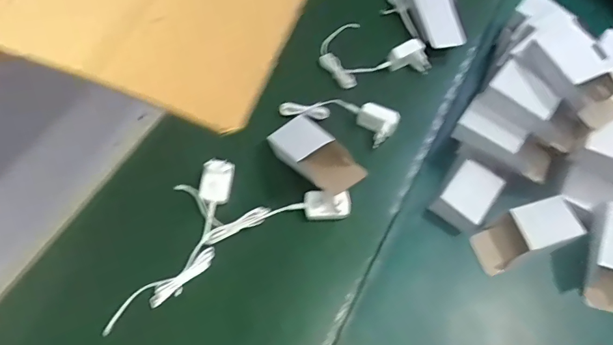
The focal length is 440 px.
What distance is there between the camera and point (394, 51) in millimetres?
760

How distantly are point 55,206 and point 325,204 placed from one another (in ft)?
1.140

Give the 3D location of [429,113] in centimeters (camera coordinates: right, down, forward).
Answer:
(22.9, -11.0, 81.2)

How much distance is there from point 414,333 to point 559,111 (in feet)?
1.235

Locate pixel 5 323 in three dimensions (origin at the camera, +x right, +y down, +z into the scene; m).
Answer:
(-0.360, 0.181, 0.523)

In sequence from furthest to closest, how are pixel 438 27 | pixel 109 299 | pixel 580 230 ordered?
1. pixel 438 27
2. pixel 580 230
3. pixel 109 299

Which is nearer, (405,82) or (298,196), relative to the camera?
(298,196)

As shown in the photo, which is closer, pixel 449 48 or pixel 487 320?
pixel 487 320

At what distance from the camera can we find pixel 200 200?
0.624m

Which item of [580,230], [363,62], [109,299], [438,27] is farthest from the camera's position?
[363,62]

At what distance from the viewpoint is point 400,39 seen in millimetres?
831

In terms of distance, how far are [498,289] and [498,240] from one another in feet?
0.241

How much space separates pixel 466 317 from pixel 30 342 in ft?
1.844

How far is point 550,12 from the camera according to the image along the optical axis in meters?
0.727

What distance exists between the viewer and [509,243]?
65.2 cm

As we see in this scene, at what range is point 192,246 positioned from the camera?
608 mm

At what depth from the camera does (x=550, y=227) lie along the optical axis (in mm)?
614

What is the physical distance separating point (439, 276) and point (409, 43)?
39.8 centimetres

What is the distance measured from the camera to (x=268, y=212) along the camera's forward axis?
2.015 feet

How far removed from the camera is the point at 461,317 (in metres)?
0.616

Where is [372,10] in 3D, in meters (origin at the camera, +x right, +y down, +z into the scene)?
(0.131, -0.323, 0.869)

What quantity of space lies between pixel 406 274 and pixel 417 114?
33.5 cm

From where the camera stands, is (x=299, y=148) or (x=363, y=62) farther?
(x=363, y=62)
